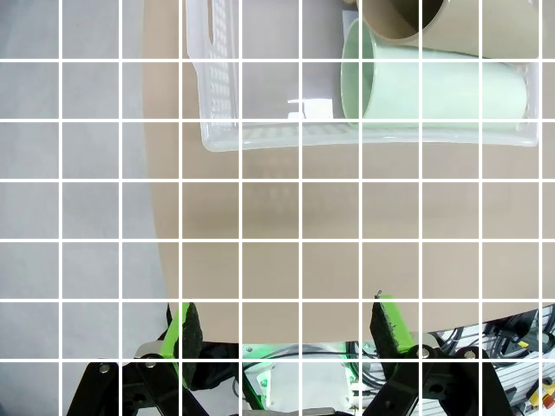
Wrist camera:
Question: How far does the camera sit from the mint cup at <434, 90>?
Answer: 0.185 m

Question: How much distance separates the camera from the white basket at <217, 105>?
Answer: 0.224 m

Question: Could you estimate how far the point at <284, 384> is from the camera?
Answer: 0.468 m

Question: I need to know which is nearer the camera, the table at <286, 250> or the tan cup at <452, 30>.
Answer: The tan cup

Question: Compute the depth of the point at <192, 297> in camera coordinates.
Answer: 0.338 m

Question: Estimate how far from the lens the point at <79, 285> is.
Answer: 1.343 m

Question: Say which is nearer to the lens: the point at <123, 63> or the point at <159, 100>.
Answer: The point at <159, 100>

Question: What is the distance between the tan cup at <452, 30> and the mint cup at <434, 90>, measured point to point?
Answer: 0.059 m

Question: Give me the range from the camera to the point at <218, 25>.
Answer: 0.250 m

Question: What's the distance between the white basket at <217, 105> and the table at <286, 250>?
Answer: 0.162 m

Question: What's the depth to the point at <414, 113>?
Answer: 0.197 m

